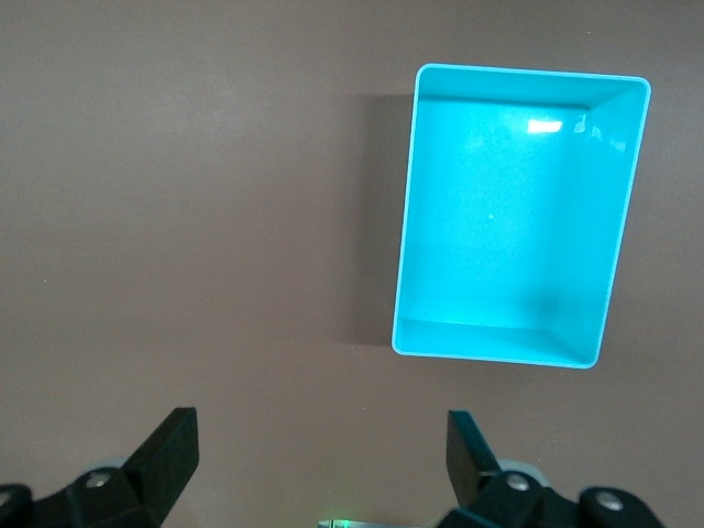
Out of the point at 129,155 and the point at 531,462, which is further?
the point at 531,462

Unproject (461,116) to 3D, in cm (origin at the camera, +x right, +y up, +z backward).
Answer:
(13.6, 19.1, -54.1)

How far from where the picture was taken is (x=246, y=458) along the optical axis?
653 mm

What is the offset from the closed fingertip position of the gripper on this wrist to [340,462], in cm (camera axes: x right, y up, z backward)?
(-1.1, -24.1, -48.3)

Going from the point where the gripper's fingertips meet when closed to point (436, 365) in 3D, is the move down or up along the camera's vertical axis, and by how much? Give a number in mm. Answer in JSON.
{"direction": "down", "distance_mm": 83}

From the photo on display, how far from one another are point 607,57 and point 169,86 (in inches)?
21.77

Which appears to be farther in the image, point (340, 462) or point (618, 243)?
point (340, 462)

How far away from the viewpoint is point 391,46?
1.732ft

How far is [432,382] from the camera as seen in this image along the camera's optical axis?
0.61m

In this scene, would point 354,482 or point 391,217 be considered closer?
point 391,217

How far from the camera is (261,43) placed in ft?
1.75

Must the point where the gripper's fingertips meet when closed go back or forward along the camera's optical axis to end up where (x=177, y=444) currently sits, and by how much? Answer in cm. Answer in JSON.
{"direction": "back", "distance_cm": 3.1}

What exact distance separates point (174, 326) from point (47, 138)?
0.999 feet

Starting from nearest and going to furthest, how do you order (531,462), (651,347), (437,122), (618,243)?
1. (618,243)
2. (437,122)
3. (651,347)
4. (531,462)

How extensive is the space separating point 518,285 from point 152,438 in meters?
0.54

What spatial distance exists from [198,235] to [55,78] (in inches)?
10.70

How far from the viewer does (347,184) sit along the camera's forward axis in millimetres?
564

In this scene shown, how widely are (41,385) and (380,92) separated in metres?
0.66

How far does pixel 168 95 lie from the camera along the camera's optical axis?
55.0 cm

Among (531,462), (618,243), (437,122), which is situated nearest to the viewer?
(618,243)

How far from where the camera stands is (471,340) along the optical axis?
543 mm

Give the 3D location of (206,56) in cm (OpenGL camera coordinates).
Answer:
(-18.9, 26.7, -53.9)

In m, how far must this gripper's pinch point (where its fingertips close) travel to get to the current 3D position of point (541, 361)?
0.41

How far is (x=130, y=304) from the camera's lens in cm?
61.0

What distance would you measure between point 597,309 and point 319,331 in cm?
35.3

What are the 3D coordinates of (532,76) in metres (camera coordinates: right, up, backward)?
(0.186, 0.197, -0.440)

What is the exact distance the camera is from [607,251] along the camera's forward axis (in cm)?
47.1
